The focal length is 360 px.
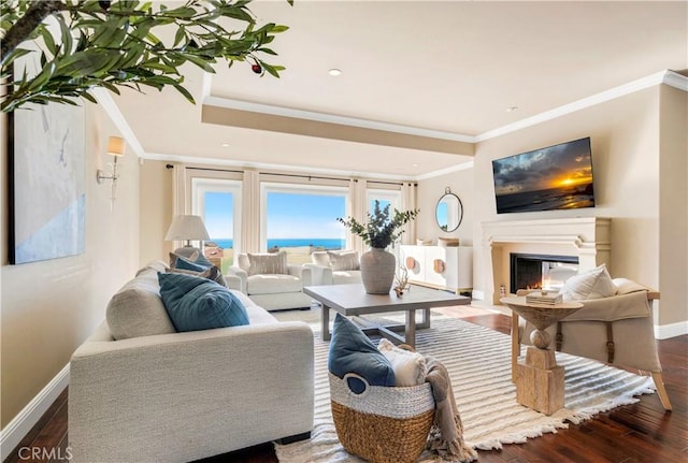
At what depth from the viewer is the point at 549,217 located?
4.39 metres

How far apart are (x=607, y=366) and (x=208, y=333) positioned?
9.70ft

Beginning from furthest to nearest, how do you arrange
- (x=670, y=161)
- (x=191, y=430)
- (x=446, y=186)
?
(x=446, y=186)
(x=670, y=161)
(x=191, y=430)

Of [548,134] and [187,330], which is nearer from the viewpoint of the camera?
[187,330]

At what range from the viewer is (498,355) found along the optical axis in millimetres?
3053

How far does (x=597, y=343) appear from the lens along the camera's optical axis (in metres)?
2.26

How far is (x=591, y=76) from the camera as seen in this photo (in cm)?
345

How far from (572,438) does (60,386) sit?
3.06m

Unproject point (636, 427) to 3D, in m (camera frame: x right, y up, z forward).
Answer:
(1.57, -1.05, 1.91)

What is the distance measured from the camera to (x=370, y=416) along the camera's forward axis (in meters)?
1.56

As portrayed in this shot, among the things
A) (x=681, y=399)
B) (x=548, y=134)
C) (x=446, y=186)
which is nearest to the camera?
(x=681, y=399)

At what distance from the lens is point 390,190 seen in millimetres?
7637

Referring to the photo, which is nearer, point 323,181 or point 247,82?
point 247,82

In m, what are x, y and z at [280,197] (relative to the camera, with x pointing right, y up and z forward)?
(-1.22, 0.66, 6.77)

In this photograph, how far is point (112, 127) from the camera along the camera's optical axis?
3.66 metres

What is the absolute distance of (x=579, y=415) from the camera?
2.01 metres

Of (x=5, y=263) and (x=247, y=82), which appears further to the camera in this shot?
(x=247, y=82)

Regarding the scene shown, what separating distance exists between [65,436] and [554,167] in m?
4.92

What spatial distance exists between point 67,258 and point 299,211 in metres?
4.73

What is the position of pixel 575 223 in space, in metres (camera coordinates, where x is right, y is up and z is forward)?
(2.53, 0.08, 3.89)

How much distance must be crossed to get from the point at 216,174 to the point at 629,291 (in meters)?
5.70

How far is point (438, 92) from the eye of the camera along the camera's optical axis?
3.81m

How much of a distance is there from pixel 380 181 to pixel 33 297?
621cm
